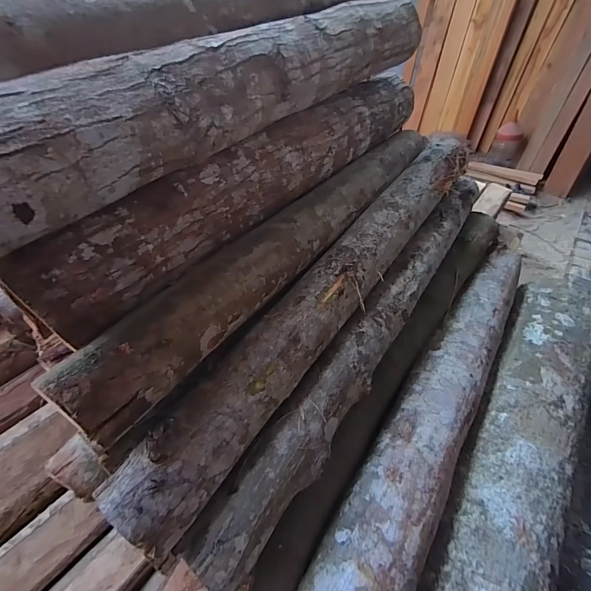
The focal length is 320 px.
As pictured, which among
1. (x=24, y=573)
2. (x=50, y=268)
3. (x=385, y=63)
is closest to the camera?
(x=50, y=268)

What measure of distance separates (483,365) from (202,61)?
30.58 inches

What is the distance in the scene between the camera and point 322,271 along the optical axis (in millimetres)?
601

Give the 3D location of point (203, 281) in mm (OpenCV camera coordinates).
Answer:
(-143, -21, 493)

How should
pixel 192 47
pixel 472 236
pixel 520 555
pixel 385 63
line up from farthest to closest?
1. pixel 472 236
2. pixel 385 63
3. pixel 520 555
4. pixel 192 47

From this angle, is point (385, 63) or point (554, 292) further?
point (554, 292)

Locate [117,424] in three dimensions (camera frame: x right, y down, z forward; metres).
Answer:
(-0.214, 0.155, 0.384)

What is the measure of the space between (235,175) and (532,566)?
804mm

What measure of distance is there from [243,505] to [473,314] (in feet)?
2.234

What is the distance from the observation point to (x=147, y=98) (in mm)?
401

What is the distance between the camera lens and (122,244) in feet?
1.472

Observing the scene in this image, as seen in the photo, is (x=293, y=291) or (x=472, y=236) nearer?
(x=293, y=291)

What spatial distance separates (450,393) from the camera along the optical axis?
64.0cm

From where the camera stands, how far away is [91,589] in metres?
0.623

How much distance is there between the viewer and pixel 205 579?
0.392m

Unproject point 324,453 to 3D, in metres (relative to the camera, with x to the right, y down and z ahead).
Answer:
(0.045, 0.246, 0.498)

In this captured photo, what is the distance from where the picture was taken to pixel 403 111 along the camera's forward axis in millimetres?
972

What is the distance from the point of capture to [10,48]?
0.385 metres

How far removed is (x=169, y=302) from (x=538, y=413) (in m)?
0.746

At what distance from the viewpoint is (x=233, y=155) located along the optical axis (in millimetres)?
583

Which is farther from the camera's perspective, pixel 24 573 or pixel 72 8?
pixel 24 573

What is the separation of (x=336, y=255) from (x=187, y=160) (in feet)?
1.022

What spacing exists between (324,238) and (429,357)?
360mm
